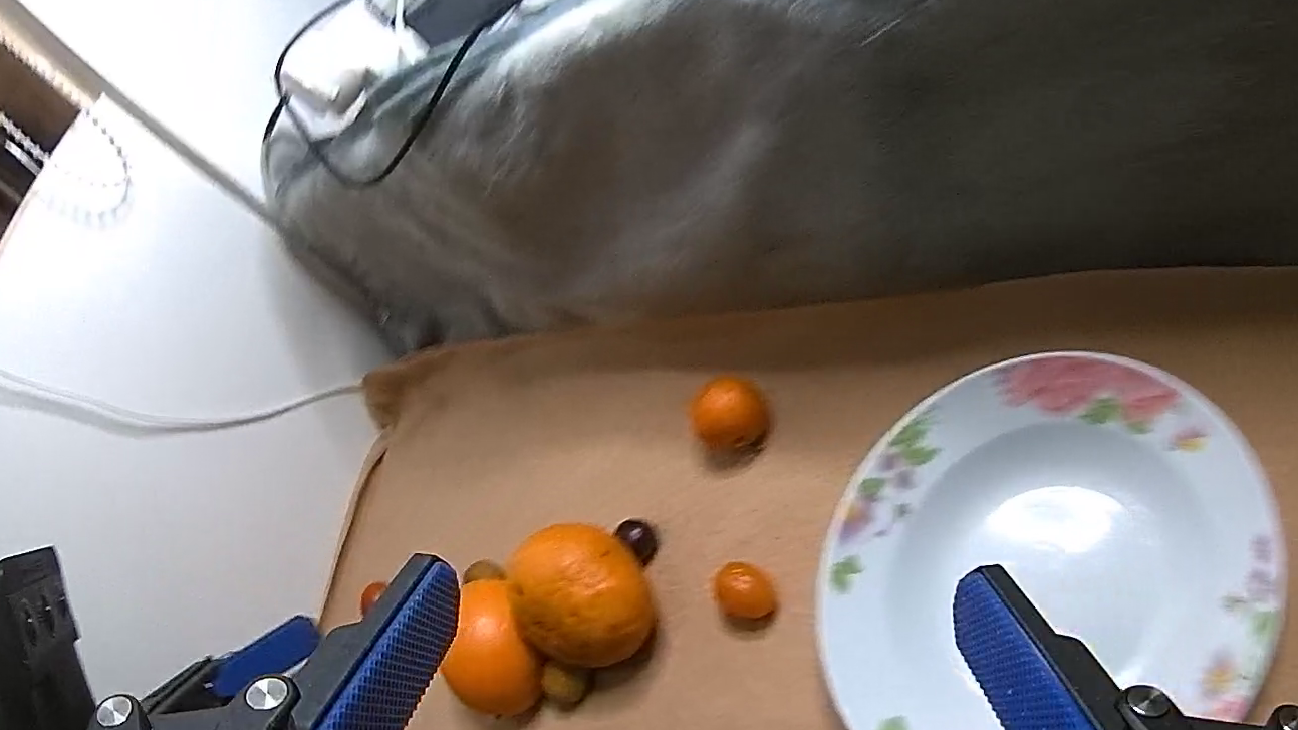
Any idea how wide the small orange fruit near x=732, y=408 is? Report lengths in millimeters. 38 mm
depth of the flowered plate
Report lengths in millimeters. 208 mm
